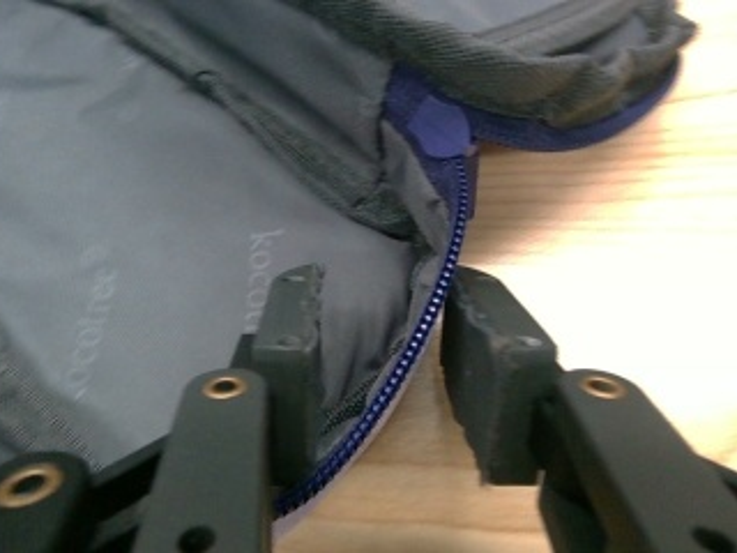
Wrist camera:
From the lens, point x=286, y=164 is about 5.0 inches away.
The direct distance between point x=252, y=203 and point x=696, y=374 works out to 4.3 inches.
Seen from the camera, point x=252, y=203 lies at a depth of 4.7 inches.
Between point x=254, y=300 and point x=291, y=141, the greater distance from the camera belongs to point x=291, y=141.
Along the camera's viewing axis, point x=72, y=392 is 3.8 inches out.
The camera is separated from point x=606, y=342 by 4.7 inches.
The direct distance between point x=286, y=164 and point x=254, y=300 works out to 1.7 inches.
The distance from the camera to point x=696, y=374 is 4.6 inches.
